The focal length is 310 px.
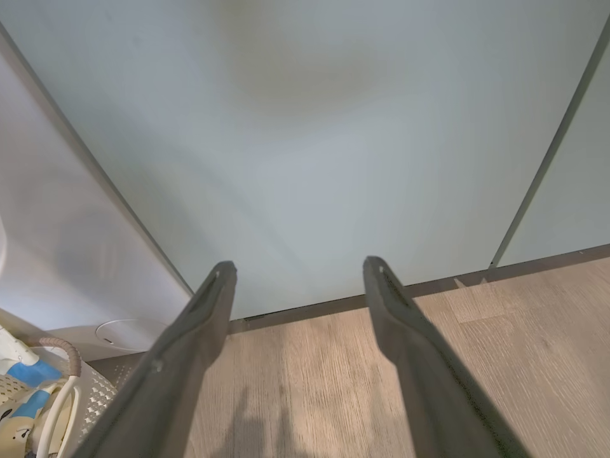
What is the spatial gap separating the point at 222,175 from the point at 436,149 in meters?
0.201

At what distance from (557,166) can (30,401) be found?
0.762 m

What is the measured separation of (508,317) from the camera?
515mm

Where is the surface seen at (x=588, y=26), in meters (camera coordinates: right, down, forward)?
(0.218, -0.156, 0.225)

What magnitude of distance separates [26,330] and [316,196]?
0.440m

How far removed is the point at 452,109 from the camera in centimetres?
26.2

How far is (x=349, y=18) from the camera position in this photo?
0.656 feet

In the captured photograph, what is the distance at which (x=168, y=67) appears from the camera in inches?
8.03

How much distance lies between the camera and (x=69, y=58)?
0.620 ft

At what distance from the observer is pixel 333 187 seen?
0.305 m

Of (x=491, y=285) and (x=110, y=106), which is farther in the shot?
(x=491, y=285)

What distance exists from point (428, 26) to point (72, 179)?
301 mm

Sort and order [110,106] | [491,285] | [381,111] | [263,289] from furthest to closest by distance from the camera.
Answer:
1. [491,285]
2. [263,289]
3. [381,111]
4. [110,106]

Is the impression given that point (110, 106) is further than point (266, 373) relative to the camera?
No

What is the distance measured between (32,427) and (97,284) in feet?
0.869

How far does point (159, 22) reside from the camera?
0.184 m

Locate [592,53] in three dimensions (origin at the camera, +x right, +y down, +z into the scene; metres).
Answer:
(0.236, -0.144, 0.242)

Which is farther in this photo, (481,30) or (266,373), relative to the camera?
(266,373)

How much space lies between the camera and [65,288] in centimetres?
35.4

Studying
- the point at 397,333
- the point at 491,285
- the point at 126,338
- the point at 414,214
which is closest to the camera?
the point at 397,333

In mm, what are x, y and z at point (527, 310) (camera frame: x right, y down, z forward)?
(378, 138, 519)

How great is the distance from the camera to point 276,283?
41.2cm

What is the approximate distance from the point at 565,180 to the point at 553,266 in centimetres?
29.4
